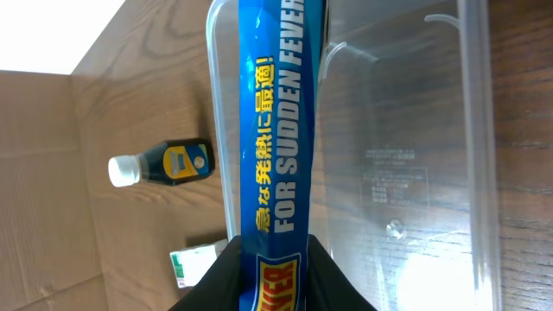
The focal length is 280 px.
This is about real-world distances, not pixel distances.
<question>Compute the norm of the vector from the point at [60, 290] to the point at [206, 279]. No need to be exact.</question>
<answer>Best guess: 97 cm.</answer>
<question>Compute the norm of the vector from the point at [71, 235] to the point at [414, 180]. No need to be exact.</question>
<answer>Best guess: 92 cm.</answer>
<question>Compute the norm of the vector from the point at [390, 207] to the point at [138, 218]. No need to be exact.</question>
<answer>Best guess: 51 cm.</answer>
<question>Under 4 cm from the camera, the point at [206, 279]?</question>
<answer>no</answer>
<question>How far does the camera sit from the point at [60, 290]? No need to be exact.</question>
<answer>Estimated at 76 cm.</answer>
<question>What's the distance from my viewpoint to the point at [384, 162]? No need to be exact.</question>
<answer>20 cm.</answer>
